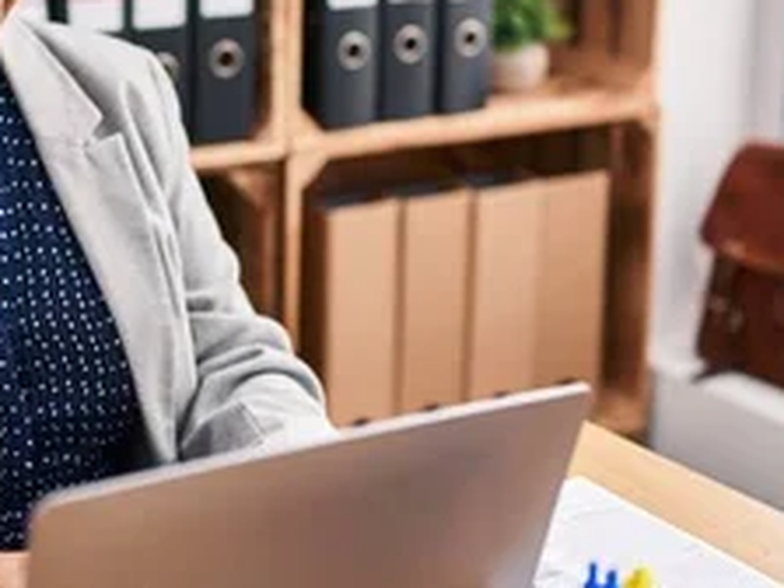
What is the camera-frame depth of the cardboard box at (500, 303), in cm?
271.3
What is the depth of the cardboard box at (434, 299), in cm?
265.2
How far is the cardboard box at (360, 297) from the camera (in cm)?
258.4
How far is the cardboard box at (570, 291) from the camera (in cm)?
280.7
